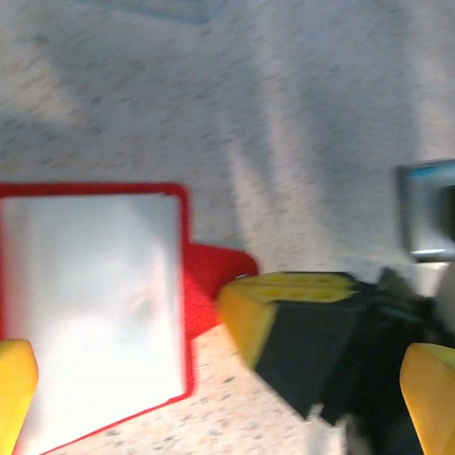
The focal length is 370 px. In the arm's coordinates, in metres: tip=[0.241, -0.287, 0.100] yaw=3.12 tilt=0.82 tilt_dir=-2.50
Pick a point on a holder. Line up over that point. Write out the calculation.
Holder: pixel (89, 303)
Where the gripper would land: (93, 305)
Error right in the picture ~ -0.002 m
Error up in the picture ~ 0.002 m
Picture right, in the arm's axes = (cos(yaw), sin(yaw)) = (cos(3.12), sin(3.12)) = (-1.000, 0.022)
Picture up, in the arm's axes = (-sin(yaw), cos(yaw)) = (-0.022, -1.000)
Move = error right * picture right + error up * picture up = -0.002 * (-1.000, 0.022) + 0.002 * (-0.022, -1.000) = (0.002, -0.002) m
Goal = tip + move = (0.241, -0.287) + (0.002, -0.002) = (0.243, -0.289) m
Distance to move = sqrt(0.002**2 + (-0.002)**2) = 0.003 m
Lined up before the move (within 0.02 m)? 0.003 < 0.02, so yes
